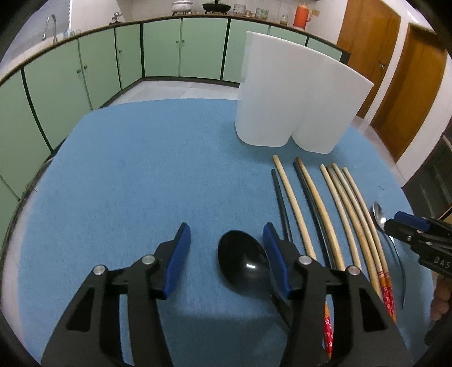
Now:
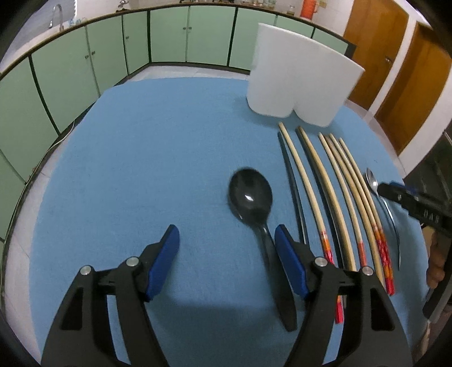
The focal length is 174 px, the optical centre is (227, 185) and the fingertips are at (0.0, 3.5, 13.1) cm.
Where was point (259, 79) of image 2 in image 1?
[250, 103]
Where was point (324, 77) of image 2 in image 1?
[327, 96]
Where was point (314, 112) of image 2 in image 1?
[316, 139]
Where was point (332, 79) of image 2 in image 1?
[338, 97]
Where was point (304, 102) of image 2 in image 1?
[304, 127]
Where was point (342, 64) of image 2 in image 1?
[349, 79]
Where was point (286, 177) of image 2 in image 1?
[278, 219]
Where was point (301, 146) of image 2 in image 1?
[299, 183]
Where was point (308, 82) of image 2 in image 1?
[308, 104]
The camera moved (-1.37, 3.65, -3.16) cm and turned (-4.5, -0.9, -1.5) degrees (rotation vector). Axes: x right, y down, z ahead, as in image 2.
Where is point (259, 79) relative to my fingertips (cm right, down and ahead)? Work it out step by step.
In image 1: (250, 103)
Lens distortion: too large to triangulate
Depth by eye: about 18.7 cm
Right of the camera: about 4.1 cm
Down from the camera: about -13.3 cm
From the fingertips = (right, down, depth) - fingertips = (4.1, -13.3, 18.7) - (0.0, 3.5, 13.1) = (4.1, -16.8, 5.6) cm
If I closed now, would that point be between the fingertips? no
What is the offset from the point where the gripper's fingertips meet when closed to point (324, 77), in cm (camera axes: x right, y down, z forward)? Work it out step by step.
In image 1: (327, 96)
Lens distortion: too large to triangulate
Depth by eye: about 16.0 cm
Right of the camera: about 12.1 cm
Down from the camera: about -13.4 cm
From the fingertips = (right, down, depth) - fingertips = (12.1, -13.4, 16.0) - (0.0, 3.5, 13.1) = (12.1, -16.9, 2.9) cm
If I closed now, would that point be between the fingertips? no
